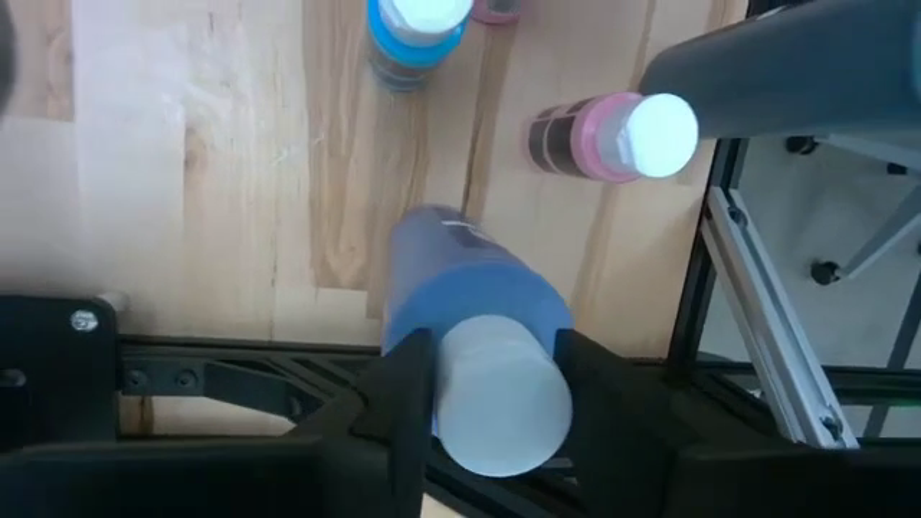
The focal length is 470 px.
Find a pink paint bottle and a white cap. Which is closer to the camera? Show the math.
Pink paint bottle: pixel (619, 137), depth ≈ 15.2 cm
White cap: pixel (504, 397), depth ≈ 9.1 cm
Comparison: 9.1 < 15.2
Closer to the camera: white cap
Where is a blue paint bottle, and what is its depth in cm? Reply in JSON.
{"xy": [418, 28], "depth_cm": 13.0}
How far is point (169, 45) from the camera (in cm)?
20.2
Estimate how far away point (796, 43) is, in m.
0.16
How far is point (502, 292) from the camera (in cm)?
11.6
